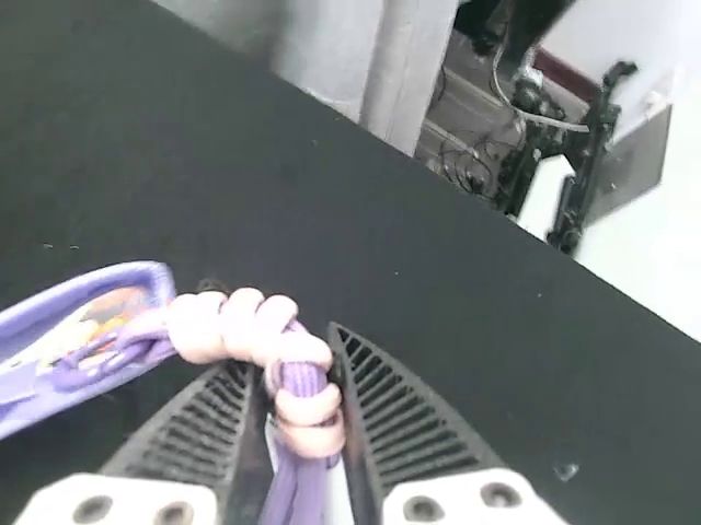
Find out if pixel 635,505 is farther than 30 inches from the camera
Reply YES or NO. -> NO.
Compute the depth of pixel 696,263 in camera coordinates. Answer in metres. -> 0.724
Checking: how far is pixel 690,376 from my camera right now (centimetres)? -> 41.4
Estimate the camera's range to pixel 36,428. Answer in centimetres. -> 29.1
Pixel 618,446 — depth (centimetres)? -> 37.7
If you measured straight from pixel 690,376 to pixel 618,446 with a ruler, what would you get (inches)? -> 3.9
